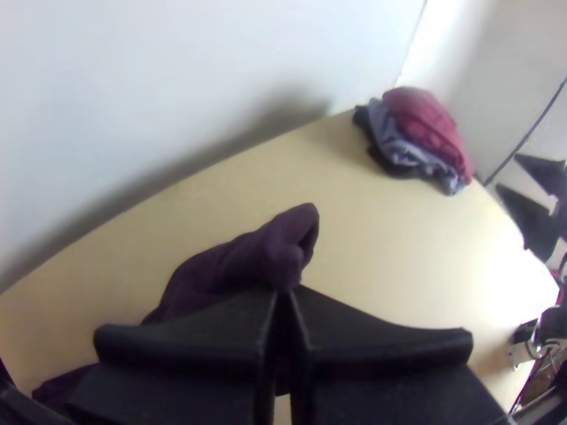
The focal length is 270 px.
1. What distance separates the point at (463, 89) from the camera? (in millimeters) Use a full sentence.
Along the camera's viewing axis, the point at (463, 89) is 1202 mm out.
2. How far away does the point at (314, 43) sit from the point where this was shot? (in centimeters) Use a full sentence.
From where the picture was taken, the point at (314, 43) is about 56.0 cm away.
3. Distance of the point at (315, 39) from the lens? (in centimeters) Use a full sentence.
The point at (315, 39) lies at roughly 55.0 cm from the camera.
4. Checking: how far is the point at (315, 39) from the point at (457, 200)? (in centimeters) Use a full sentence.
Going straight from the point at (315, 39) to the point at (457, 200) covers 49.8 cm.
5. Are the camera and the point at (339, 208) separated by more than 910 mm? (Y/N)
N.
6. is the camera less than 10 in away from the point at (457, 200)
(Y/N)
N.
